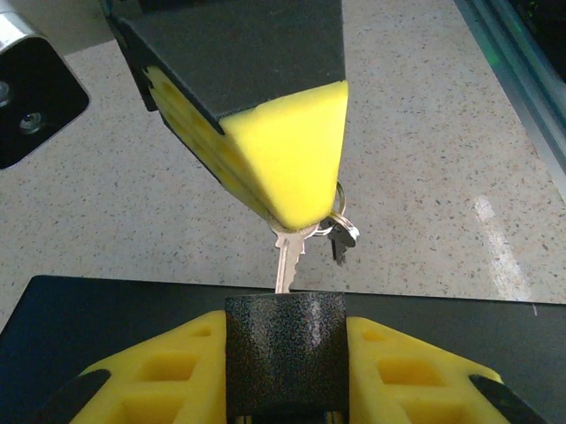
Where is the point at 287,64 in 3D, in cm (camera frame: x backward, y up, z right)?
(-8.5, 3.6, 0.1)

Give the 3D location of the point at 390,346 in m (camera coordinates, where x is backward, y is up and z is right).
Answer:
(-0.073, -0.029, 0.023)

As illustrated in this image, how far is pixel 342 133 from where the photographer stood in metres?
0.091

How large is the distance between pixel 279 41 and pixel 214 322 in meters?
0.071

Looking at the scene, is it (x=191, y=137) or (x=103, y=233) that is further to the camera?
(x=103, y=233)

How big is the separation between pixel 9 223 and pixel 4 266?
0.054 meters

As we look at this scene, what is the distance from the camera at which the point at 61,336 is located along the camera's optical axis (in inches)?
5.17

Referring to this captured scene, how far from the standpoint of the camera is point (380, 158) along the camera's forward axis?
1.095ft

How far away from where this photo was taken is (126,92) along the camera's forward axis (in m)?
0.448

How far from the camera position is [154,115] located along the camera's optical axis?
41.8 cm

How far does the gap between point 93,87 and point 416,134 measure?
0.420m

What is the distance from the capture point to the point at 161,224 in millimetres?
344

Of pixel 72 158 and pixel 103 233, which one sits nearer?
pixel 103 233

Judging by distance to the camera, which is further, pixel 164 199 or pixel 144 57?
pixel 164 199

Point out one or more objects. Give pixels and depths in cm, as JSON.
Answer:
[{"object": "key", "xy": [285, 260], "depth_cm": 9.8}]

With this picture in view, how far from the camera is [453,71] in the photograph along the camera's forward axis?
0.367 metres

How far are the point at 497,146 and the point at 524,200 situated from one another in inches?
2.33

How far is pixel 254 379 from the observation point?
0.263ft
